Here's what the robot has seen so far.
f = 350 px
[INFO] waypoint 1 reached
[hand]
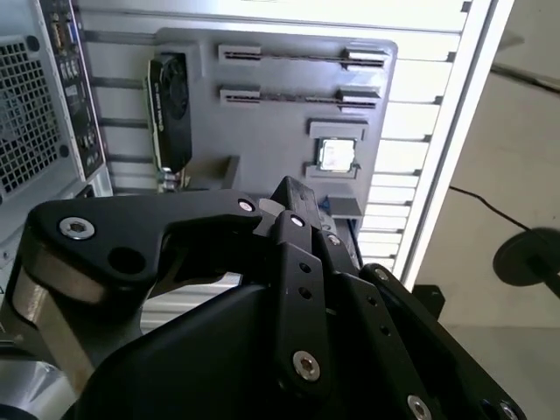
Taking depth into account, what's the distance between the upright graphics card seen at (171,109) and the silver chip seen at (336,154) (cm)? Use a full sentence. A straight line from the upright graphics card seen at (171,109) to the silver chip seen at (336,154) would be 16.4cm long.
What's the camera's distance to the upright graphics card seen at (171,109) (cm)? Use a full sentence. Measured from the camera, the upright graphics card seen at (171,109) is 27.4cm away.
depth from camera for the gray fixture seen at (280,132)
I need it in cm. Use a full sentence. Measured from the camera, the gray fixture seen at (280,132) is 34.5cm away.
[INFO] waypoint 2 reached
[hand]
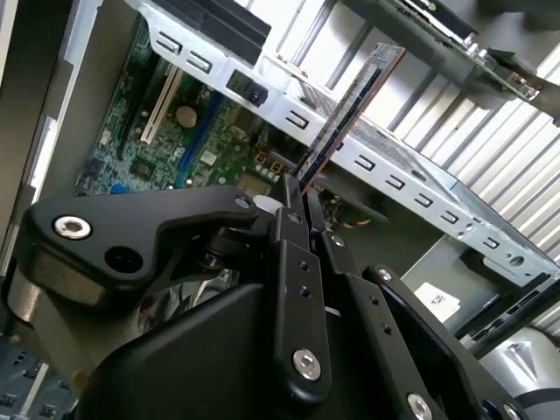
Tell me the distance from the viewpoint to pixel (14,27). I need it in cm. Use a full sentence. The depth of pixel (14,27) is 15.0cm.
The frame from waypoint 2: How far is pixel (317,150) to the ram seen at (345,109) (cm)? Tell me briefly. Straight-line distance, pixel (317,150) to the ram seen at (345,109): 2.0cm.
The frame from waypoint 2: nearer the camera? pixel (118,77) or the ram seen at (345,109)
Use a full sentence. Of pixel (118,77) and the ram seen at (345,109), the lower depth value goes to the ram seen at (345,109).
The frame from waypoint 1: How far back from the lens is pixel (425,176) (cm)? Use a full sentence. Seen from the camera, pixel (425,176) lies at a depth of 38.2cm.
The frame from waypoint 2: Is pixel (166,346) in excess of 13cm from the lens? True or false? false
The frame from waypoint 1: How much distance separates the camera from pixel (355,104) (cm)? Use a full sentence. The distance between the lens and pixel (355,104) is 32.6cm.
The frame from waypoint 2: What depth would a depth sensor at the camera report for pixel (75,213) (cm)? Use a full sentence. Looking through the camera, pixel (75,213) is about 7.1cm away.
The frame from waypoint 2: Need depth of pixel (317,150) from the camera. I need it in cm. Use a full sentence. The distance from the camera to pixel (317,150) is 14.8cm.
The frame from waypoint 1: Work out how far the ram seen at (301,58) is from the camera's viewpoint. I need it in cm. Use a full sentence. The camera is separated from the ram seen at (301,58) by 30.8cm.
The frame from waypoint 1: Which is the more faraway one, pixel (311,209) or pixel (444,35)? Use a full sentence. Given pixel (311,209) and pixel (444,35), the farther one from the lens is pixel (444,35).
